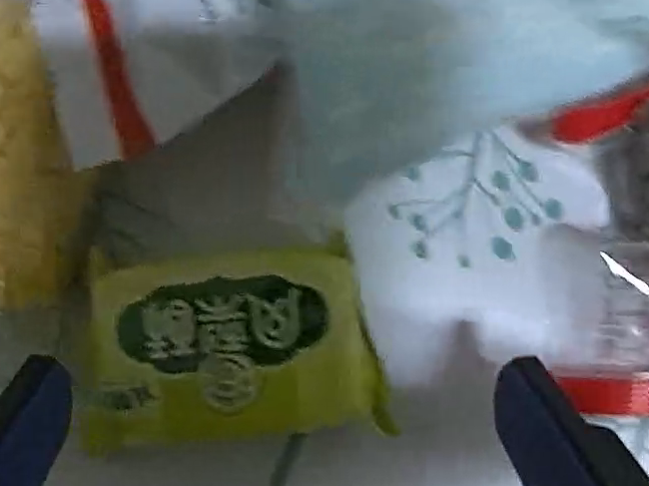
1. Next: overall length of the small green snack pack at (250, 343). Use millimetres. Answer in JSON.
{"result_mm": 61}
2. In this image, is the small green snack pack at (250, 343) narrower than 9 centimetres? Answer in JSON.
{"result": true}
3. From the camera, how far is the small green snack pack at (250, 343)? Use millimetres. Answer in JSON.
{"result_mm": 129}
